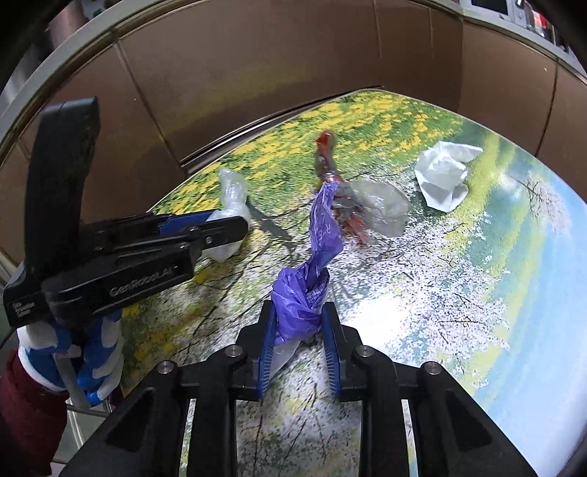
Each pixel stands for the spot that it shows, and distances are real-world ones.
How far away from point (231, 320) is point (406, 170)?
0.217 meters

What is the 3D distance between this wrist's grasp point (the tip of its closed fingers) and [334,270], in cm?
4.6

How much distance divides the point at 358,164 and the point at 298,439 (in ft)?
0.822

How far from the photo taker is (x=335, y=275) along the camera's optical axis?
15.9cm

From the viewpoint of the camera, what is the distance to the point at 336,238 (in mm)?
105

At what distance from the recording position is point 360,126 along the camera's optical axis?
27.8 centimetres

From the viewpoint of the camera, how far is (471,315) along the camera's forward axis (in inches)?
4.64

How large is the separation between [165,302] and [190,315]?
0.112 feet

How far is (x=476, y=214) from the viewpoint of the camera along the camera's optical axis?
16.1 centimetres

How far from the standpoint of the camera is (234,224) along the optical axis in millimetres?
159

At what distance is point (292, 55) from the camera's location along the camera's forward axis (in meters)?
0.334

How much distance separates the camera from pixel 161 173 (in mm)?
371

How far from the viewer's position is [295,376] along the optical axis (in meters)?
0.124

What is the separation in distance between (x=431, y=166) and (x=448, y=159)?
20 millimetres

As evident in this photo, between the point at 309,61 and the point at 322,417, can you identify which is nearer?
the point at 322,417

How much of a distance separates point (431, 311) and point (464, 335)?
0.031m

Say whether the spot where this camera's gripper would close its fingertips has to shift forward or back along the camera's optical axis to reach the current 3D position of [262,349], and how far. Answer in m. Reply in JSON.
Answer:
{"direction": "back", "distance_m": 0.048}

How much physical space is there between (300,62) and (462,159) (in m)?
0.391

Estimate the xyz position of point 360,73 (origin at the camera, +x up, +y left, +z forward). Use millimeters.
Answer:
(450, -159, 432)

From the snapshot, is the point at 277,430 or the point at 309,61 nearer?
the point at 277,430

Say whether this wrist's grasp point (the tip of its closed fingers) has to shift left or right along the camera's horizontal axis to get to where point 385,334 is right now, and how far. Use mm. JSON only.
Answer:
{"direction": "right", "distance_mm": 53}

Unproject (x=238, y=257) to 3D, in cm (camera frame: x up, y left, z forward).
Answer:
(-0.7, 5.1, 18.5)

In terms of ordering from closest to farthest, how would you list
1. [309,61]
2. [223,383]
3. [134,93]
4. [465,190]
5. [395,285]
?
1. [223,383]
2. [395,285]
3. [465,190]
4. [134,93]
5. [309,61]

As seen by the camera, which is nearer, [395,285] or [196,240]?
[196,240]

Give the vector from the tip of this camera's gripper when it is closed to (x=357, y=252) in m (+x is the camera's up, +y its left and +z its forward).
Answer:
(0.035, -0.043, 0.037)

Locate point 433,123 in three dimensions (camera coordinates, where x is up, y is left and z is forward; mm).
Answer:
(194, -206, 262)

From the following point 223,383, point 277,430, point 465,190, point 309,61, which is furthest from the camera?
point 309,61
